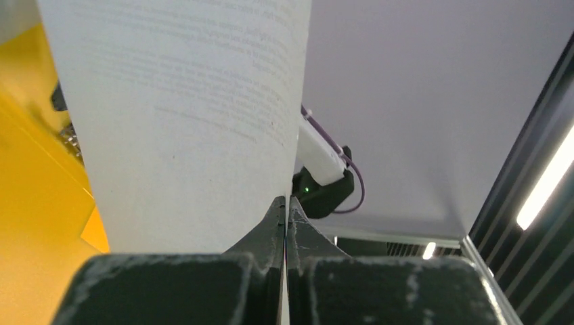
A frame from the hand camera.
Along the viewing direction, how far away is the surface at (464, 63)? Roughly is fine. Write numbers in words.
thirty inches
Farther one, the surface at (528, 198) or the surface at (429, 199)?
the surface at (528, 198)
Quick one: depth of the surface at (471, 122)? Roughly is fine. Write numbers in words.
thirty-three inches
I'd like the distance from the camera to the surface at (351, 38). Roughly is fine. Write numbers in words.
thirty inches
